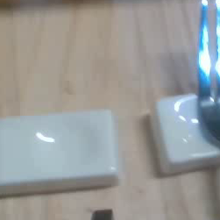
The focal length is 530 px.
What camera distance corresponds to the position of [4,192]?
231mm

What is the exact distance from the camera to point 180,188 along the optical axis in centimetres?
24.0

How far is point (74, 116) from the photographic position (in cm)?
23.6

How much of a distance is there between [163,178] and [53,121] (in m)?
0.06

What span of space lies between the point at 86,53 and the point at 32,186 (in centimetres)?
7.4

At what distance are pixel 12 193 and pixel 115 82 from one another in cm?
7.3

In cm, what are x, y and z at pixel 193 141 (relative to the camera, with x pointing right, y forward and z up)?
(3.7, 23.2, -1.4)

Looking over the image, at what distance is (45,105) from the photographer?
0.837 ft

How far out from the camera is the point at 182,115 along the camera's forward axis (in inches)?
9.27

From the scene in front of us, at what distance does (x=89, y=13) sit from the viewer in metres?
0.28

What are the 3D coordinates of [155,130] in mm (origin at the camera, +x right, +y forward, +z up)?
(21, 242, -9)

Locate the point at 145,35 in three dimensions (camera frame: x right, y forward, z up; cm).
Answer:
(1.8, 27.0, 3.8)

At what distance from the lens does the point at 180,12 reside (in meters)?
0.28

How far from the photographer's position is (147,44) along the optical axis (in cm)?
26.8

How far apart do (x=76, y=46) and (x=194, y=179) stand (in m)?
0.09

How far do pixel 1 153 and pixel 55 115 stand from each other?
2.9cm

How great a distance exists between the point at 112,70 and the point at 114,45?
14 mm

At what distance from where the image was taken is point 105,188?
0.24 metres
